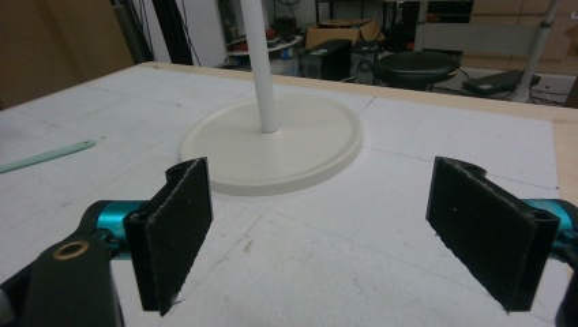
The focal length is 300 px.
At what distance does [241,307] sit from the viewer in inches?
6.99

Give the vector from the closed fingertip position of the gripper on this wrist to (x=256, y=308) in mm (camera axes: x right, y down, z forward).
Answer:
(-28, 80, 64)

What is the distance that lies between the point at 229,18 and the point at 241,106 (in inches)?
111.03

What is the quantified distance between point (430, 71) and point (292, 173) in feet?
3.206

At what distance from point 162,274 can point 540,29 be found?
1.927 m

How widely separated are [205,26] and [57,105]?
7.552 feet

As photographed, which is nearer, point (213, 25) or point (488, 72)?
point (488, 72)

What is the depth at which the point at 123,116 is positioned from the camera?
45.7 cm

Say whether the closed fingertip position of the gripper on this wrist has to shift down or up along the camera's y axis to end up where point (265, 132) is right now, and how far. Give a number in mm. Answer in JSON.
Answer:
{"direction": "up", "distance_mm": 41}

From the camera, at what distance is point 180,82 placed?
0.572 m

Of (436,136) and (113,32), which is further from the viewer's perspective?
(113,32)

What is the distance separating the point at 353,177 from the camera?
26.8cm

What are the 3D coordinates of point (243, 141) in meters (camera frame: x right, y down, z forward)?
(-0.050, -0.024, 0.326)

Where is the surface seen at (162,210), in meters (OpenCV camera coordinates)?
(-0.030, 0.011, 0.070)

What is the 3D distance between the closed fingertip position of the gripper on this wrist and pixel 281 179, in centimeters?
15.0

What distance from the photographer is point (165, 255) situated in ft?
0.233

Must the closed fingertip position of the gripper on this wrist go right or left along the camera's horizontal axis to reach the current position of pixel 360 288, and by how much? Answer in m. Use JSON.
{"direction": "right", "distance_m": 0.035}

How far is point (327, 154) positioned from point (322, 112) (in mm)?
92

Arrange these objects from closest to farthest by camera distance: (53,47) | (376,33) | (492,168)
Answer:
(492,168)
(53,47)
(376,33)

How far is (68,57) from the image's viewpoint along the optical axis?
1.406 metres

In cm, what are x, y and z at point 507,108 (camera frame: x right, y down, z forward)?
(26.3, -6.6, 35.2)

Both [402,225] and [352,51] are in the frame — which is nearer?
[402,225]

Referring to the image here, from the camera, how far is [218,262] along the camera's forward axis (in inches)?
8.16

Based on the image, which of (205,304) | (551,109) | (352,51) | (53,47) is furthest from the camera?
(352,51)

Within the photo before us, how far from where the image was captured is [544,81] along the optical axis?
1.845 metres

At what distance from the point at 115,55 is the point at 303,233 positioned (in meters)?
1.743

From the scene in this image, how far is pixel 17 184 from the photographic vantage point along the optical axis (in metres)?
0.324
